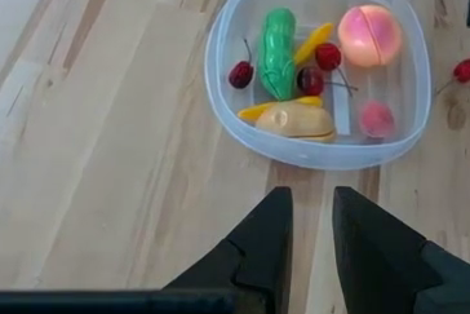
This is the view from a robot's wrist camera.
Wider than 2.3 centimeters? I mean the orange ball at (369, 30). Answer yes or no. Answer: yes
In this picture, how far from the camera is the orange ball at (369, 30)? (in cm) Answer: The camera sees the orange ball at (369, 30) at a depth of 33.8 centimeters.
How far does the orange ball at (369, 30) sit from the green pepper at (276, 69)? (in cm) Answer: distance from the green pepper at (276, 69) to the orange ball at (369, 30) is roughly 8.3 centimeters
